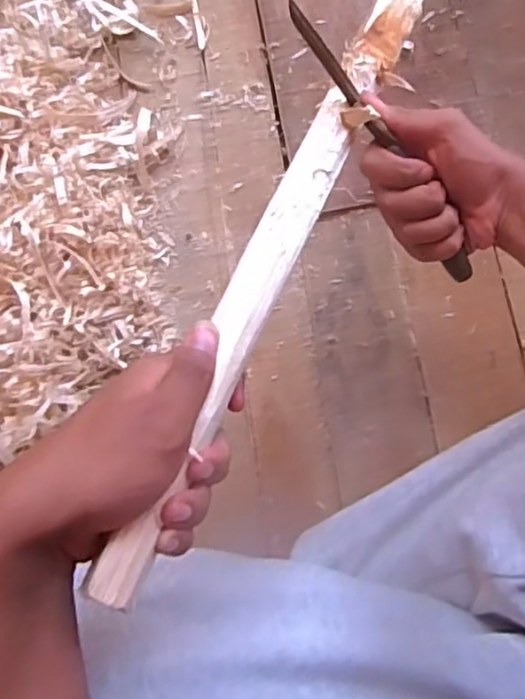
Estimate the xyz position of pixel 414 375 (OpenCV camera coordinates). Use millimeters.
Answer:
(134, 17, 574)

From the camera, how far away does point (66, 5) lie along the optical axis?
0.65 metres

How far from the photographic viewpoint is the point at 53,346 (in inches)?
23.00

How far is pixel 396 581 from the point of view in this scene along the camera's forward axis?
0.47 m

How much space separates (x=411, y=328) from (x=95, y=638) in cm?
33.2

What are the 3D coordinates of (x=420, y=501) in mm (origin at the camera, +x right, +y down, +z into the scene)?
(115, 103, 487)

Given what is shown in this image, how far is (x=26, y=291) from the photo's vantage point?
1.917ft

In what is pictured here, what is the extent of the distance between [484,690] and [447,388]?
9.15 inches

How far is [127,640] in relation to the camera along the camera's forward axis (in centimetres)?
39.2

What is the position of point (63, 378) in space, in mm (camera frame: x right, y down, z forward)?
(-162, 17, 586)

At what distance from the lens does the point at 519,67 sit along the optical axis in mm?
579

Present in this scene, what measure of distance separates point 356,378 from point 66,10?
18.47 inches

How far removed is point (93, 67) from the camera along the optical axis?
64.8 cm

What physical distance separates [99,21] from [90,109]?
109mm

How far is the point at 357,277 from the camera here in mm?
588

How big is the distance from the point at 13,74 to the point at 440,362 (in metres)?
0.47

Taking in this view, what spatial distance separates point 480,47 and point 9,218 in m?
0.47

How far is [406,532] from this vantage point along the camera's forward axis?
0.48 metres
